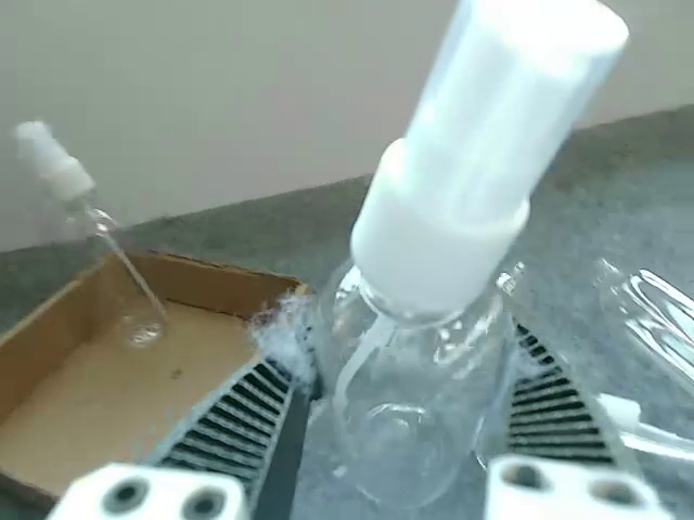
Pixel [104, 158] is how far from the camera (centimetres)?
42 centimetres.
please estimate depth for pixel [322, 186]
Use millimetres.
486 millimetres.
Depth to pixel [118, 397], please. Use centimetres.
29 centimetres.
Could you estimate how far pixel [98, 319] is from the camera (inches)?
13 inches.
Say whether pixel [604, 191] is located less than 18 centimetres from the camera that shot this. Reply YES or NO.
NO.
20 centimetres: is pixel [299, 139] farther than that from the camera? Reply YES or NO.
YES.
